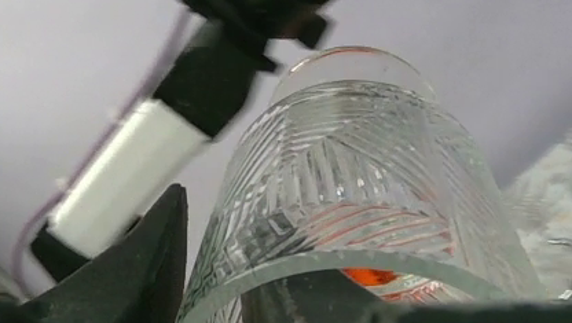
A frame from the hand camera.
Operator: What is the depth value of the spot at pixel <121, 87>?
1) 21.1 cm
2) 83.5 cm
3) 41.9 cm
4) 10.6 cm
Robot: 2)
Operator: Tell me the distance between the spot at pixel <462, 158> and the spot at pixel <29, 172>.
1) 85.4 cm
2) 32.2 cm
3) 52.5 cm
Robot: 1)
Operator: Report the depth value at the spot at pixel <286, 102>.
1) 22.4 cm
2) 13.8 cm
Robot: 2)
